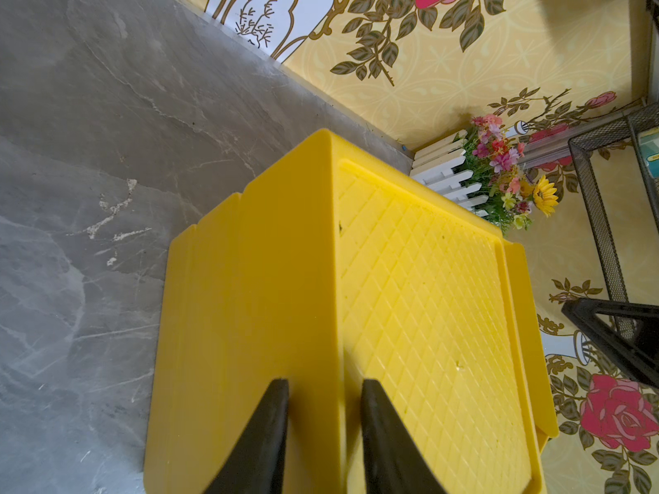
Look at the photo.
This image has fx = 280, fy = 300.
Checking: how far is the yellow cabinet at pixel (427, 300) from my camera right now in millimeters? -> 133 mm.
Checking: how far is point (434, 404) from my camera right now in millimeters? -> 122 mm.
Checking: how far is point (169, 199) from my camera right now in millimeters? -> 262 mm.
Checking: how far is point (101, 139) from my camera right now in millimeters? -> 232 mm.
